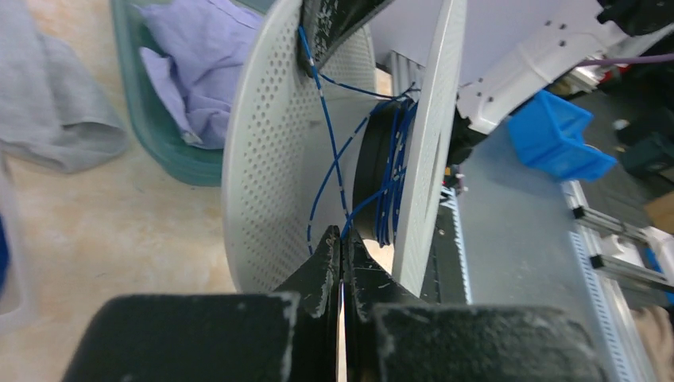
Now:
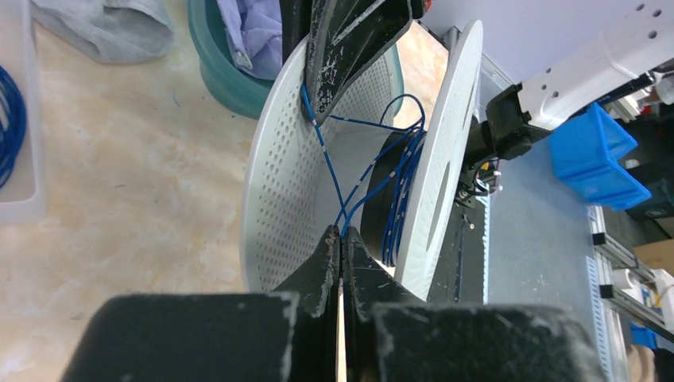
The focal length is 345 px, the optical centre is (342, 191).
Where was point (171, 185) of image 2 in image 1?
[146, 263]
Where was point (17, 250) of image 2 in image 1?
[17, 353]
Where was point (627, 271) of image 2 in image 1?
[615, 237]
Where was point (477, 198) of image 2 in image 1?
[443, 204]
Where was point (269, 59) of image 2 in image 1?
[213, 133]
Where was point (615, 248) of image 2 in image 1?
[597, 218]
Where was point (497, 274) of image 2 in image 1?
[477, 272]
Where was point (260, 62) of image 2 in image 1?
[207, 136]
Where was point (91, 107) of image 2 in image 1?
[64, 213]
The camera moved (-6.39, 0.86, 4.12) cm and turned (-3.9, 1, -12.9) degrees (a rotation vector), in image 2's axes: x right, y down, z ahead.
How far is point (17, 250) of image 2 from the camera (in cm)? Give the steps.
In image 1: (17, 353)
Lens distortion: small
With the camera's turn undone = (17, 353) rotated by (3.9, -1, 12.9) degrees = (-13, 252)
Disparity in x = -13 - 17 = -30 px
Pixels from centre = -13 - 342 = -355 px
Depth = (focal length · move right - pixels from centre · move ahead) / disparity = (345 · (-6.39) - (-355) · 4.12) / (-30) = (-2204.55 - (-1462.6)) / (-30) = -741.95 / (-30) = 24.7 cm
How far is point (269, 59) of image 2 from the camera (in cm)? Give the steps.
In image 1: (213, 133)
Lens distortion: small
With the camera's turn undone = (213, 133) rotated by (3.9, -1, 12.9) degrees = (223, 79)
Disparity in x = 223 - 269 = -46 px
Pixels from centre = 223 - 342 = -119 px
Depth = (focal length · move right - pixels from centre · move ahead) / disparity = (345 · (-6.39) - (-119) · 4.12) / (-46) = (-2204.55 - (-490.28)) / (-46) = -1714.27 / (-46) = 37.3 cm
